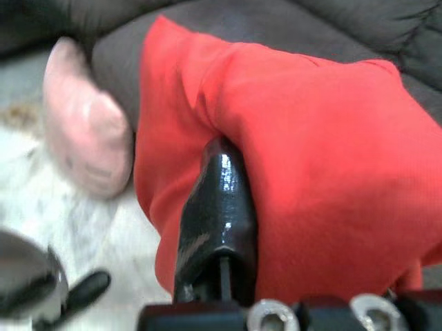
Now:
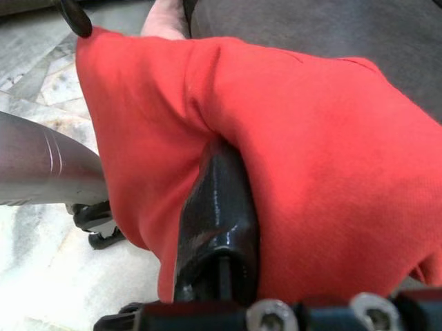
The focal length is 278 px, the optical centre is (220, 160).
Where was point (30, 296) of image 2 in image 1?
out of view
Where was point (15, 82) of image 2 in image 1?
out of view
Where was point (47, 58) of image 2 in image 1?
out of view
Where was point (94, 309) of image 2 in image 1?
out of view
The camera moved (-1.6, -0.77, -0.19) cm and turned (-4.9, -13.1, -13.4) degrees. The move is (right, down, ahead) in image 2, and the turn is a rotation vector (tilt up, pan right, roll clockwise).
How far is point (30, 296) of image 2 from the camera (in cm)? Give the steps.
In image 1: out of view, so can't triangulate
Estimated depth: about 70.6 cm
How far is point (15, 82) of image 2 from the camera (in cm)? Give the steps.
In image 1: out of view, so can't triangulate
Estimated depth: about 94.8 cm
